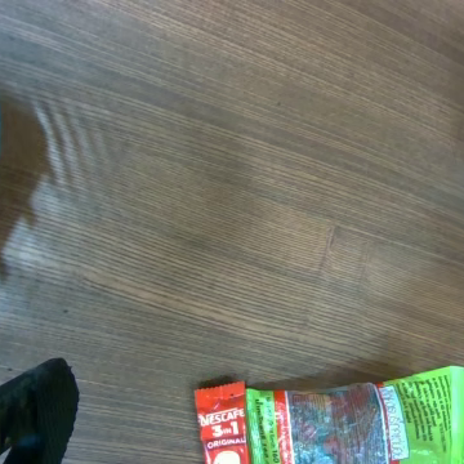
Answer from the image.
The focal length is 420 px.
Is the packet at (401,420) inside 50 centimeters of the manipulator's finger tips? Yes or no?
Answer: Yes.
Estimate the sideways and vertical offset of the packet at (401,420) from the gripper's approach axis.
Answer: 7.9 centimeters to the right, then 17.0 centimeters down.
